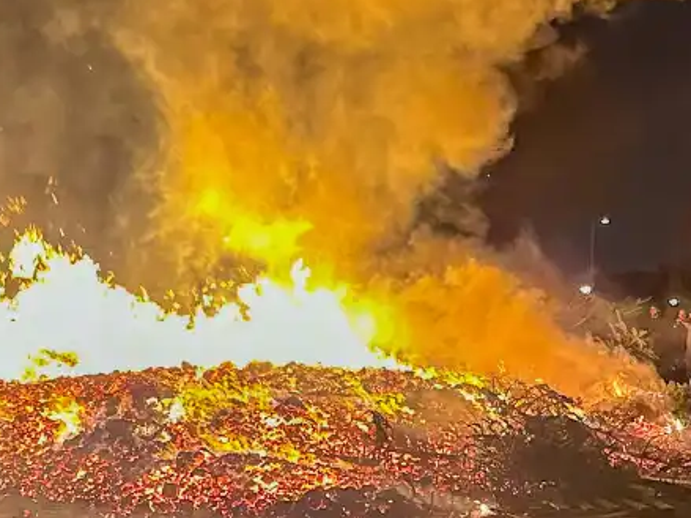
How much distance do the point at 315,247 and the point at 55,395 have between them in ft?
9.66

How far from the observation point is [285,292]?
12.2 metres

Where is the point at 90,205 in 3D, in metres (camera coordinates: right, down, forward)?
(-3.27, -0.69, 16.28)

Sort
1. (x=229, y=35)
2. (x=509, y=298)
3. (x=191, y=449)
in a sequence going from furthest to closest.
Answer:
1. (x=509, y=298)
2. (x=229, y=35)
3. (x=191, y=449)

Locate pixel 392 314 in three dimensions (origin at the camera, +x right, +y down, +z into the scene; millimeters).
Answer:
(471, 563, 13074)

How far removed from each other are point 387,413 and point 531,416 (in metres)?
1.14

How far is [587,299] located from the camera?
15389 millimetres

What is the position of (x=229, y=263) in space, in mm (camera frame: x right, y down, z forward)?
(-1169, 48, 12797)

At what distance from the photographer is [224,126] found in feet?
39.4

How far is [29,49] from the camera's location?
568 inches

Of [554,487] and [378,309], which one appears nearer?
[554,487]

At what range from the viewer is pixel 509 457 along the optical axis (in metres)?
9.60

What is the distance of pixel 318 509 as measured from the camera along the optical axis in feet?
27.9

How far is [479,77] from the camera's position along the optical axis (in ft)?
39.6

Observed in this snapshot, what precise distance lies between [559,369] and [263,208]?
3.85 metres

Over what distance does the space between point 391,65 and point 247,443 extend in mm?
4161

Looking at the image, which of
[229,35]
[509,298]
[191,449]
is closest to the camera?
[191,449]

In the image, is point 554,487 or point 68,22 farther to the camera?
point 68,22

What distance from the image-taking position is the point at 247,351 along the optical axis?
12.1 meters

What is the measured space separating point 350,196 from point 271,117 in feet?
3.50

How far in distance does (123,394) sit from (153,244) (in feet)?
11.3

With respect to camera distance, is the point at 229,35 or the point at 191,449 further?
the point at 229,35

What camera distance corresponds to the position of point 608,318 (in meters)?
14.8
